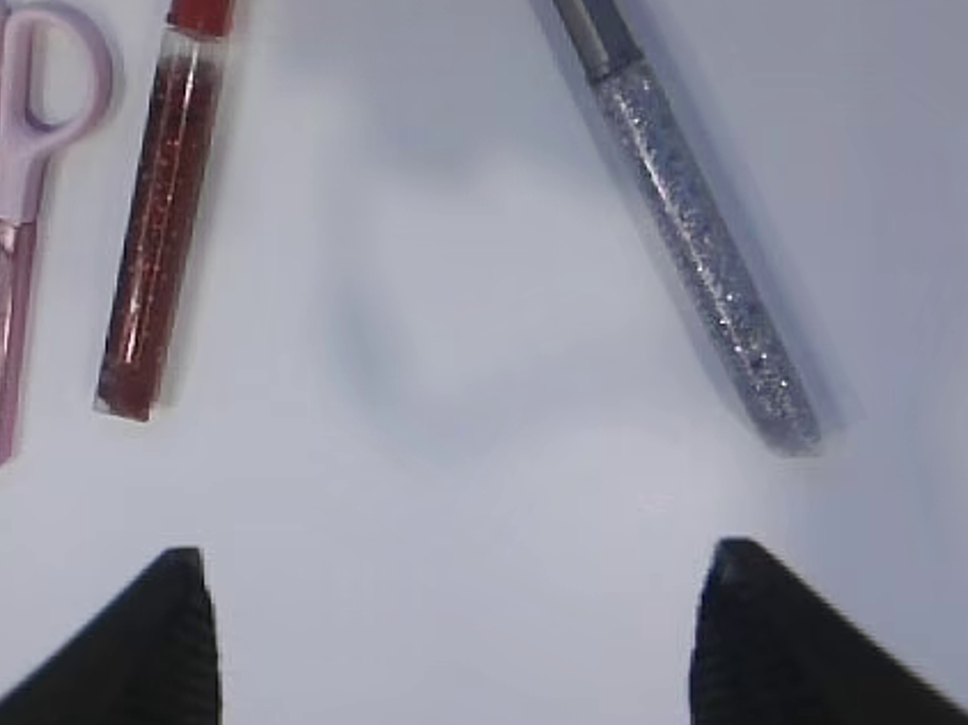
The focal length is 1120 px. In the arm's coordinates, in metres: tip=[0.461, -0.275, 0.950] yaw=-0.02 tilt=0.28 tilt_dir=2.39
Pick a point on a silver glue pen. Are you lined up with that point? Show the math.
Silver glue pen: pixel (682, 216)
Going straight down, the gripper lands at: (570, 291)
Offset right in the image ≈ 0.025 m
Offset up in the image ≈ 0.020 m
Image right, in the arm's axes = (cos(yaw), sin(yaw)) = (cos(-0.02), sin(-0.02)) = (1.000, -0.020)
Image up, in the arm's axes = (-sin(yaw), cos(yaw)) = (0.020, 1.000)
Move = offset right · image right + offset up · image up = 0.025 · (1.000, -0.020) + 0.020 · (0.020, 1.000) = (0.025, 0.019) m
New position = tip + move = (0.461, -0.275) + (0.025, 0.019) = (0.486, -0.256) m
Length of the move = √(0.025² + 0.019²) = 0.031 m
Lined up (within 0.02 m)? 0.031 ≥ 0.02, so no
